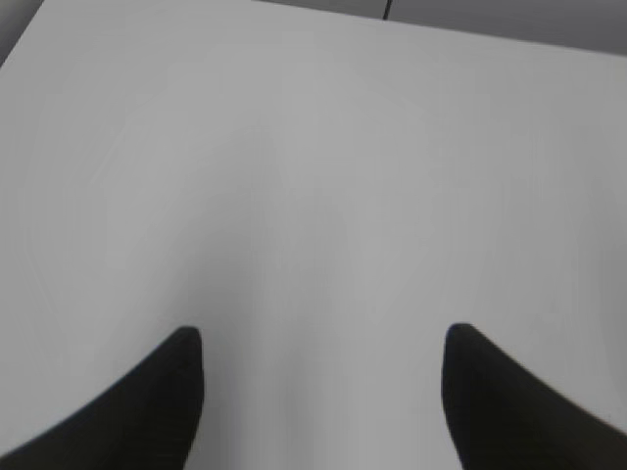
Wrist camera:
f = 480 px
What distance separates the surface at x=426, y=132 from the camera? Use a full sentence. The surface at x=426, y=132 is at a depth of 0.412m.
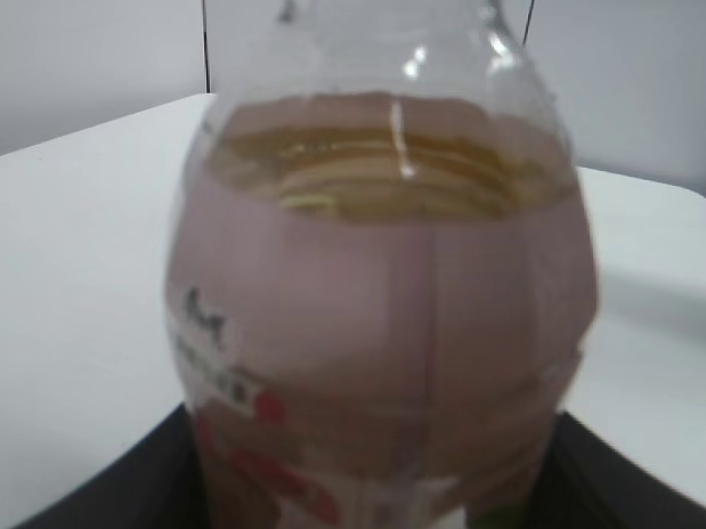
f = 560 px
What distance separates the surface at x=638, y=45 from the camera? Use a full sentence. The surface at x=638, y=45 is at a depth of 0.431m.
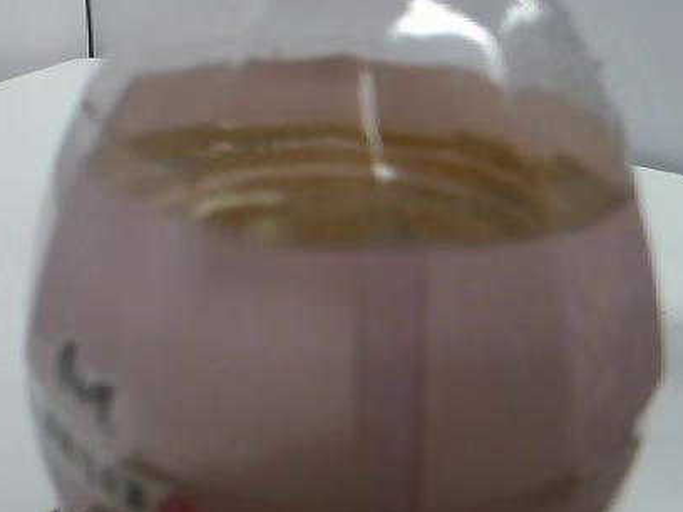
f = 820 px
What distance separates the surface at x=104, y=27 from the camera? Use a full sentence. The surface at x=104, y=27 is at a depth of 0.596m.
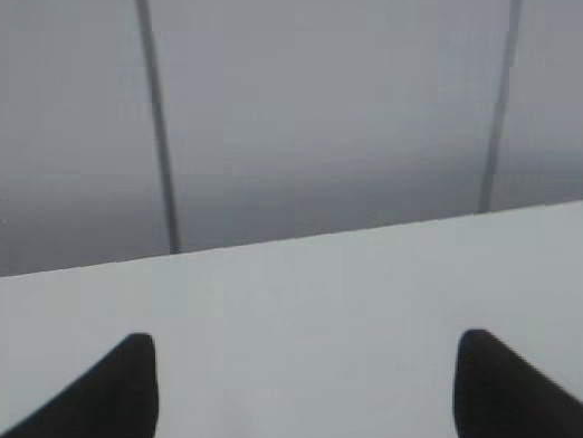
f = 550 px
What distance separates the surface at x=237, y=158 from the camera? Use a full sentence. The surface at x=237, y=158 is at a depth of 0.571m.
